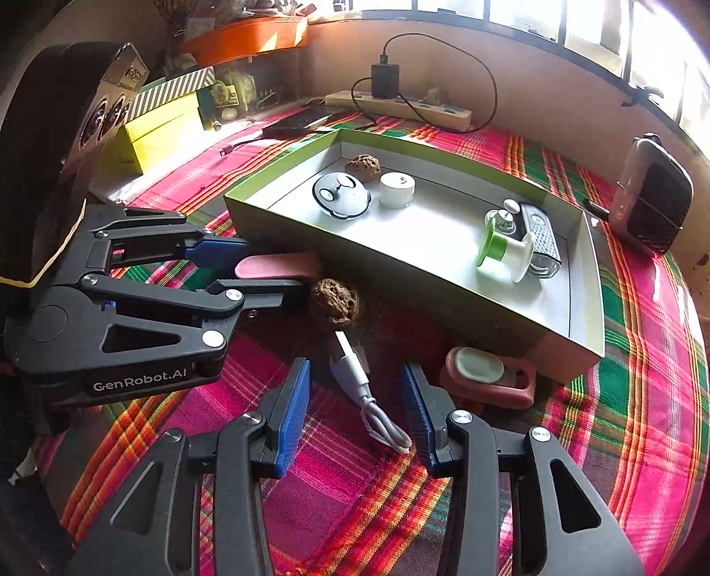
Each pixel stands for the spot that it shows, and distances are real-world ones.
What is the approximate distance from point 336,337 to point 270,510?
0.09 m

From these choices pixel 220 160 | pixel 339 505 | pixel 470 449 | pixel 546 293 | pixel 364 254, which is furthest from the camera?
pixel 220 160

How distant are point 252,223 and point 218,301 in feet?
0.28

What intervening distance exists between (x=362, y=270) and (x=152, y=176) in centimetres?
38.3

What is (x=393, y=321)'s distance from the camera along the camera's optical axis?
0.470 ft

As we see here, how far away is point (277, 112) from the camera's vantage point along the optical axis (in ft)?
1.41

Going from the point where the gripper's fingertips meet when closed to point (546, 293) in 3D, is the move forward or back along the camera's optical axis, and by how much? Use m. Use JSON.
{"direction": "forward", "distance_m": 0.021}

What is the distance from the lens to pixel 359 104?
1.253 feet

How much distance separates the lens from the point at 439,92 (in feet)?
1.16

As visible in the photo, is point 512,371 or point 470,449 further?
point 512,371

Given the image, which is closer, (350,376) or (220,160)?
(350,376)

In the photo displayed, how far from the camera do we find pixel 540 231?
0.505 feet

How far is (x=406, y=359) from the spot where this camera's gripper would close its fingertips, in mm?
26

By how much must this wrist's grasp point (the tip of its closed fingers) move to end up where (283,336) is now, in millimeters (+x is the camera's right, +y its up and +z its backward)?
(-38, 16, -10)

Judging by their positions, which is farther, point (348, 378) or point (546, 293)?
point (546, 293)

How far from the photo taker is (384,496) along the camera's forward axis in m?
0.09

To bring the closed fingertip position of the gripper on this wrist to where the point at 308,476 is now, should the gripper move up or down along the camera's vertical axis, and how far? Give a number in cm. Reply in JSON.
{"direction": "down", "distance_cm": 4.0}

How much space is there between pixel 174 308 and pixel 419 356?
0.365ft

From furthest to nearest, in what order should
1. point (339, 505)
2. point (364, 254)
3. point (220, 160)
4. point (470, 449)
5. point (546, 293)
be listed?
1. point (220, 160)
2. point (546, 293)
3. point (364, 254)
4. point (339, 505)
5. point (470, 449)

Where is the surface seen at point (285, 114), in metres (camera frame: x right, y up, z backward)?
(-0.123, 0.334, -0.408)

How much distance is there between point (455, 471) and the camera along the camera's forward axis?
63 millimetres

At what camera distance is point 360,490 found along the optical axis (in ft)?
0.31

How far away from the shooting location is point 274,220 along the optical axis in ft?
0.48

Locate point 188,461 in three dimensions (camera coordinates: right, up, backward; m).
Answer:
(-0.048, -0.048, -0.058)

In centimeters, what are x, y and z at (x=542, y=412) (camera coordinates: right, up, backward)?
(9.8, -6.0, -10.7)

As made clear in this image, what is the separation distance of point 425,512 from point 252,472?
7.6cm

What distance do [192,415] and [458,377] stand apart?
0.13 meters
